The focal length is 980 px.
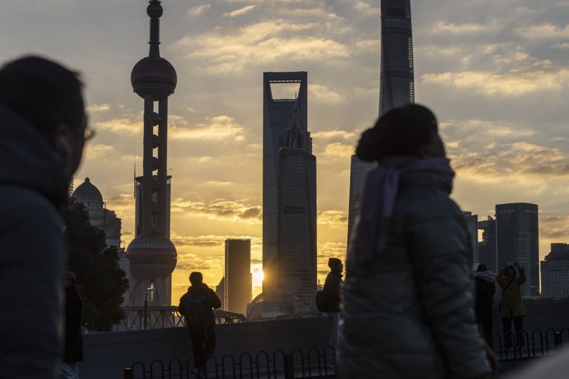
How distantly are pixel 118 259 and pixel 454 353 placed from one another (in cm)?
5252

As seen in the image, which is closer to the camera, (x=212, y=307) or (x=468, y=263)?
(x=468, y=263)

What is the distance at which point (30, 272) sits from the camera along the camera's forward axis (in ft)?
7.53

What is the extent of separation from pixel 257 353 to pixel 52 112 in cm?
1611

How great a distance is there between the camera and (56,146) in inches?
105

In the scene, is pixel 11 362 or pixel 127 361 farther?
pixel 127 361

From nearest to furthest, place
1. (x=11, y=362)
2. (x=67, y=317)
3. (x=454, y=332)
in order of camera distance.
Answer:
(x=11, y=362) → (x=454, y=332) → (x=67, y=317)

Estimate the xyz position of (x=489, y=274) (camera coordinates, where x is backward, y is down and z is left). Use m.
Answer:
(-19.29, 1.68, -4.06)

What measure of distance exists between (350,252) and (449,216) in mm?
443

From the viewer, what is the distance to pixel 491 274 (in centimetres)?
1924

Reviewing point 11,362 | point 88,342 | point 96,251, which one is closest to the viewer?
point 11,362

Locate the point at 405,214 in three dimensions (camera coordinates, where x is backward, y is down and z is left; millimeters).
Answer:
(-3596, 91, -448)

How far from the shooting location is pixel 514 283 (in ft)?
64.4

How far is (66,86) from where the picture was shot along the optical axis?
8.75 feet

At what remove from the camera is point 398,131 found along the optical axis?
385 centimetres

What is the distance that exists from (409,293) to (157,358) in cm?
1464

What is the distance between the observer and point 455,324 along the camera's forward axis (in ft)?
11.4

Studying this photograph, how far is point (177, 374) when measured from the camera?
703 inches

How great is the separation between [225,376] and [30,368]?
16.4 meters

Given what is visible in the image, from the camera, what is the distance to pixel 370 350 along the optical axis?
3571 mm

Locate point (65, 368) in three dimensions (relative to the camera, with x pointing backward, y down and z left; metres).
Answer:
(-15.15, 2.77, 3.39)

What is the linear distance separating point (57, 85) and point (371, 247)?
1.44 meters

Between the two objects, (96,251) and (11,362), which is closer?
(11,362)
